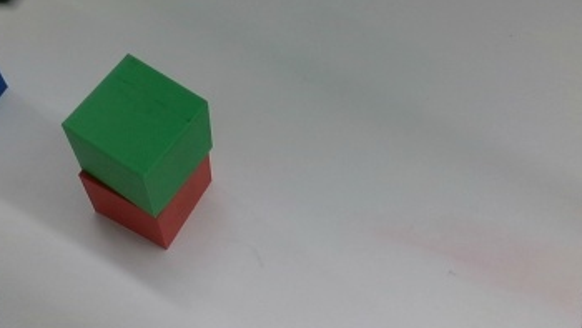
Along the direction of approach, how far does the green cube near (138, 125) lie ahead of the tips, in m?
0.235 m
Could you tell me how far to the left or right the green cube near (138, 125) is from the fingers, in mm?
71 mm left
